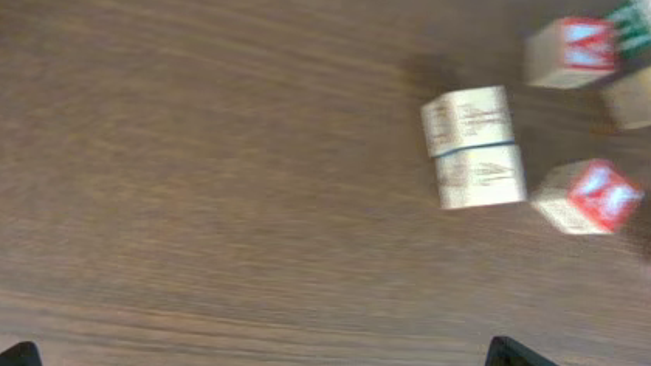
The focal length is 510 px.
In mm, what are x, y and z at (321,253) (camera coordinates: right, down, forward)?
(-3, 39, 283)

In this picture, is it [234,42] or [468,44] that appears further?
[468,44]

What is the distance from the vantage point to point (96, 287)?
0.839ft

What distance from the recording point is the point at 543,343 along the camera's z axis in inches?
11.94

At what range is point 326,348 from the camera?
27.7 centimetres

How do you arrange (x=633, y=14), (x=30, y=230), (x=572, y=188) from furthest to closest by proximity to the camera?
(x=633, y=14)
(x=572, y=188)
(x=30, y=230)

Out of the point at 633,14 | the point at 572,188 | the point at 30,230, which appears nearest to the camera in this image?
the point at 30,230

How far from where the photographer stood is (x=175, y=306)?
26.3 centimetres

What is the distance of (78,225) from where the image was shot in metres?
0.258

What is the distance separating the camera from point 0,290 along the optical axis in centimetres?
24.5

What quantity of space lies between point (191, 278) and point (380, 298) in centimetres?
10.6

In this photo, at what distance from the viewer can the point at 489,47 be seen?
32.0cm

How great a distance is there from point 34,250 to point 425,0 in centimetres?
26.8

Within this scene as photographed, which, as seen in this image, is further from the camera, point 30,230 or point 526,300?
point 526,300

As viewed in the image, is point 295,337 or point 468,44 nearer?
point 295,337

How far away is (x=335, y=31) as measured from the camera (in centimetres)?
30.1

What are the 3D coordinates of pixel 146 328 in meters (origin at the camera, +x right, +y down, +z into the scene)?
(-0.096, 0.078, 0.259)

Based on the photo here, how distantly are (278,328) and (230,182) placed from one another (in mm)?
84

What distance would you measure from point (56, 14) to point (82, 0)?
17mm

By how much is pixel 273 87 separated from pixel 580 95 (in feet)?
0.624

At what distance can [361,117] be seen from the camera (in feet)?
0.978

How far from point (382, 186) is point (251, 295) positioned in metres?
0.096

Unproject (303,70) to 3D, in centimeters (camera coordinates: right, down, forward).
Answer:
(-1.4, -6.5, 29.4)
